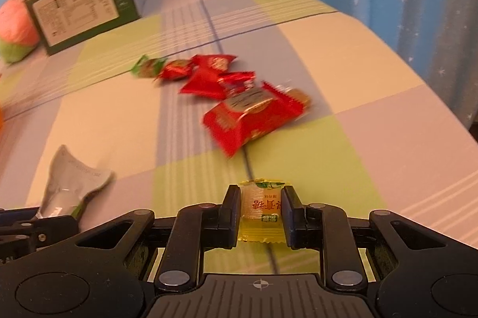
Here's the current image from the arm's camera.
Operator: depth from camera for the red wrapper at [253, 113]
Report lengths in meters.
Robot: 0.212
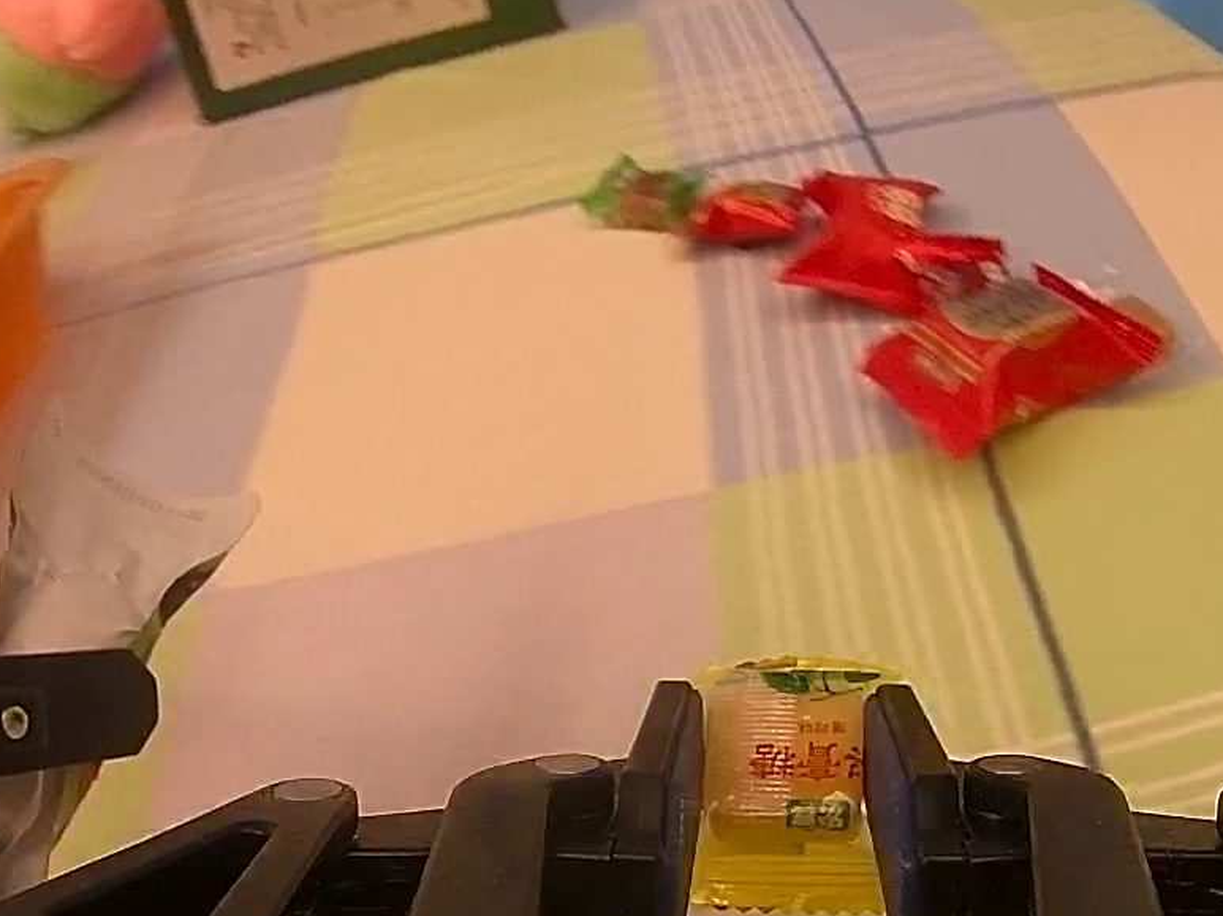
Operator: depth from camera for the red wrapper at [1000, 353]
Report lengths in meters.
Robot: 0.297
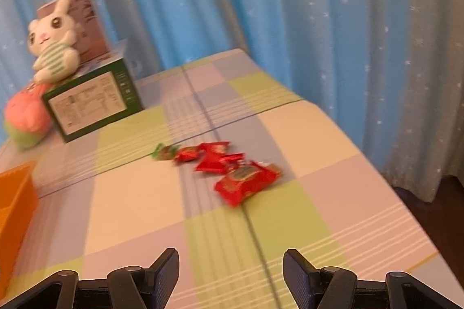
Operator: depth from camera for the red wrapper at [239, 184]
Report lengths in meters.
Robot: 0.357
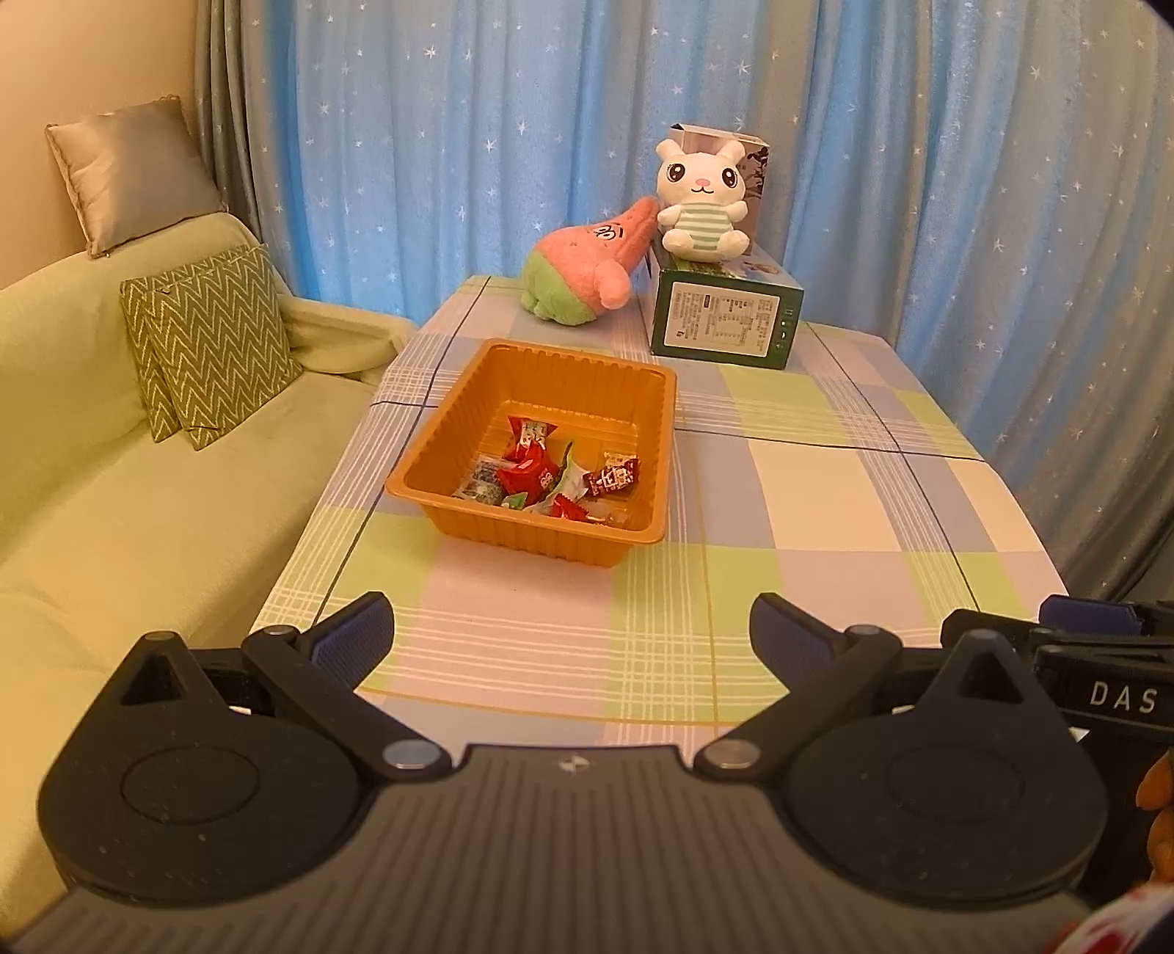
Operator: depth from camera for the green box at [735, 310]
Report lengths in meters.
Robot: 0.714
